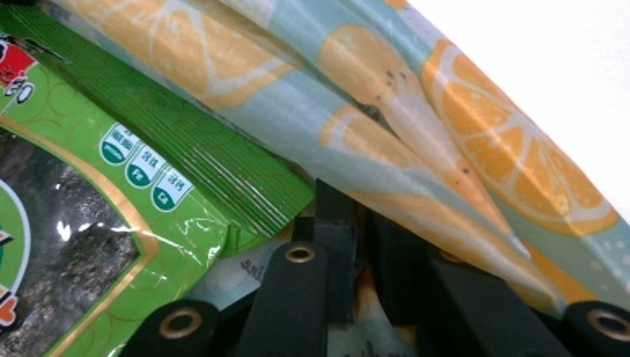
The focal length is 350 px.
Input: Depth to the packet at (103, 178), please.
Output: about 3.6 inches
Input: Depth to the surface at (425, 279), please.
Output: about 2.7 inches
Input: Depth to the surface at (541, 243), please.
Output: about 3.1 inches
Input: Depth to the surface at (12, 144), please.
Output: about 3.7 inches
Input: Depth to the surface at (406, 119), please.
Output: about 2.7 inches
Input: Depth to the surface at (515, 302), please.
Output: about 2.2 inches
